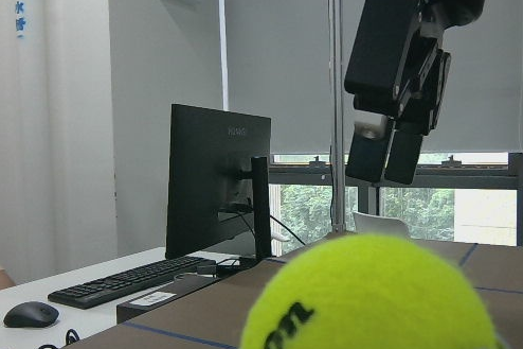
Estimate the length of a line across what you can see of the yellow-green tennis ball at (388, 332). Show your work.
Actual span ≈ 6.7 cm
Endpoints: (242, 332), (493, 332)
Span in pixels = 493 − 242 = 251 px
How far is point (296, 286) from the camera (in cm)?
12.8
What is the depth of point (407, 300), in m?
0.12
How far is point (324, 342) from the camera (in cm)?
11.6
